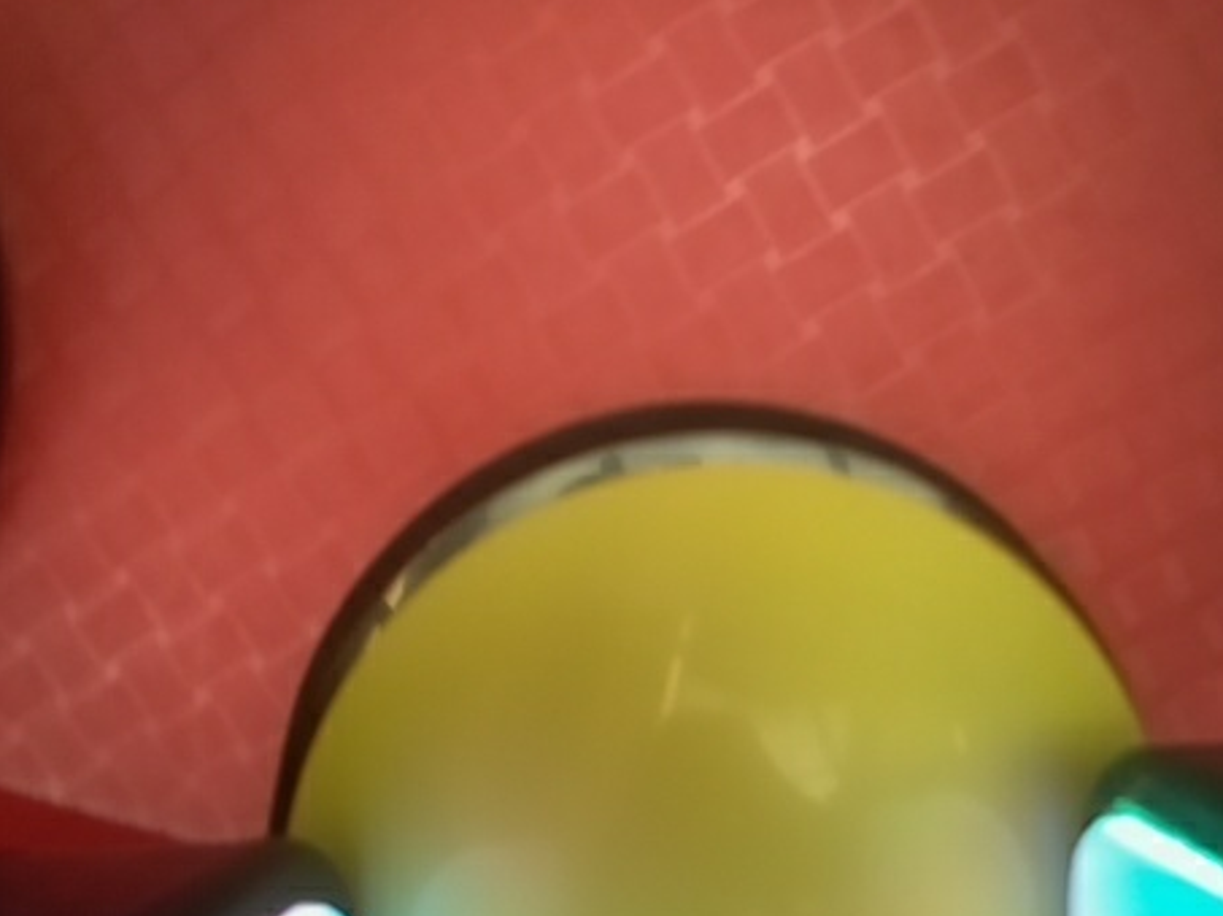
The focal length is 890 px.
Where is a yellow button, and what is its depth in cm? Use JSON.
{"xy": [695, 790], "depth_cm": 6.4}
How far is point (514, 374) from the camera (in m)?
0.097
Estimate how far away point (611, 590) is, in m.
0.065
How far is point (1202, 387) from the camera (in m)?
0.098
